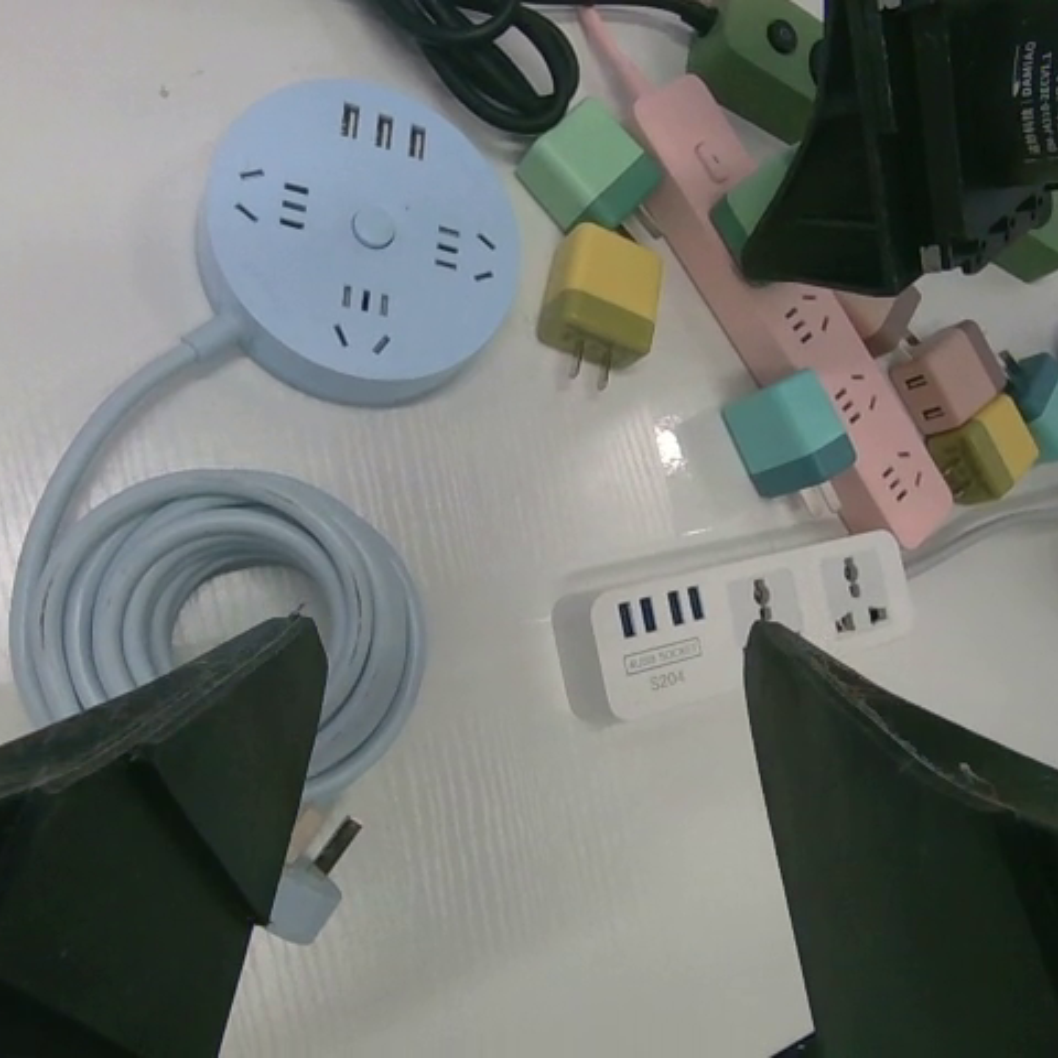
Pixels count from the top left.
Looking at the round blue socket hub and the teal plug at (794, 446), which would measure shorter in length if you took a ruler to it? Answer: The teal plug.
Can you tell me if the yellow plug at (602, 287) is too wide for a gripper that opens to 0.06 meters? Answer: No.
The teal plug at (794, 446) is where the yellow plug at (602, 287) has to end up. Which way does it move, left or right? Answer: Right.
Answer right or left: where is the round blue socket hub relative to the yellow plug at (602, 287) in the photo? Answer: Left.
